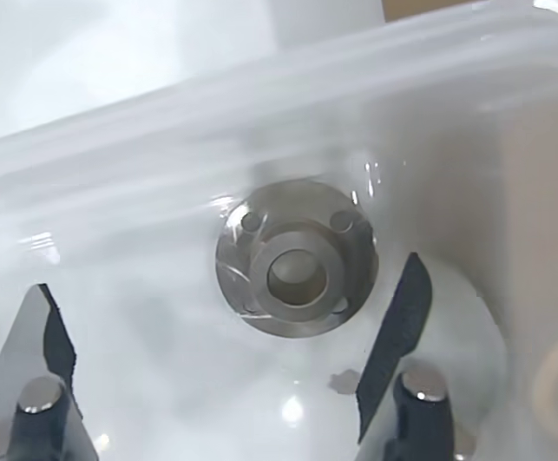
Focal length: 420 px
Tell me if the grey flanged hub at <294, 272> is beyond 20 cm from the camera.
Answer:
no
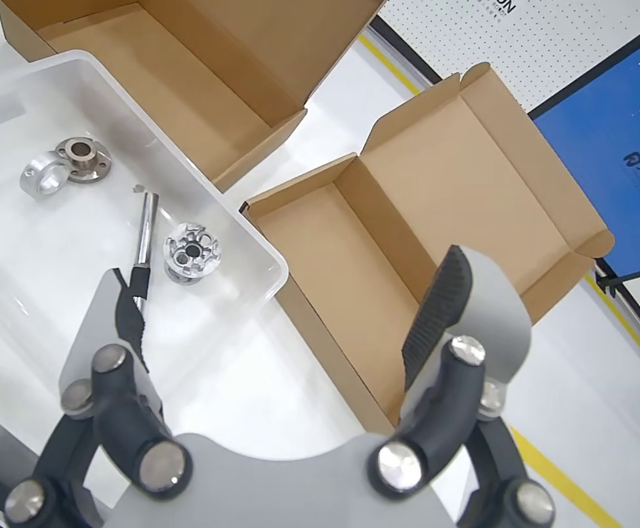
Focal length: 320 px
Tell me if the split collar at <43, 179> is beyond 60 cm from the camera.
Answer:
no
